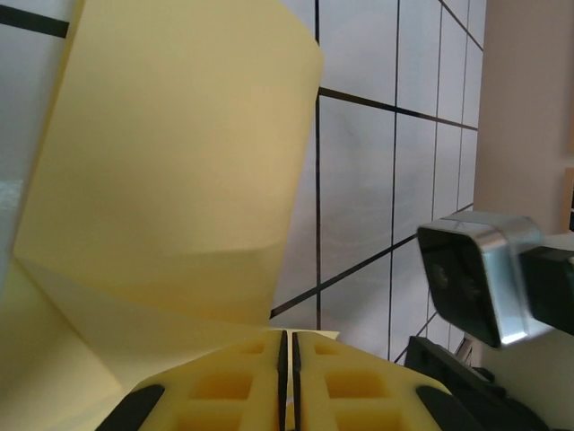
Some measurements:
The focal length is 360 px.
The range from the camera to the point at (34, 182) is 8.3 cm.
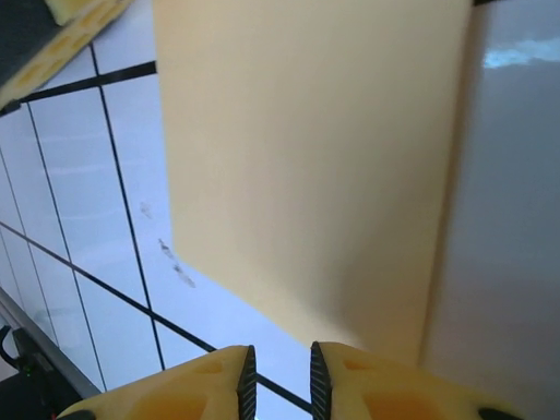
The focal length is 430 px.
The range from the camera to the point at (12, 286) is 44.0 cm.
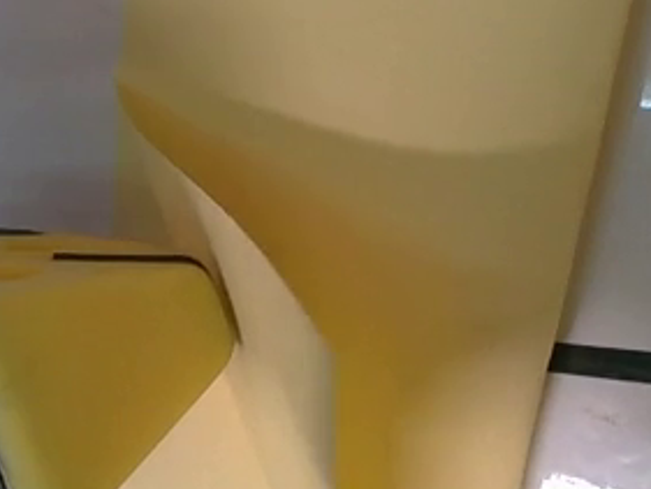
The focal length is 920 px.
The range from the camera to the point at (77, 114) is 17.7 cm.
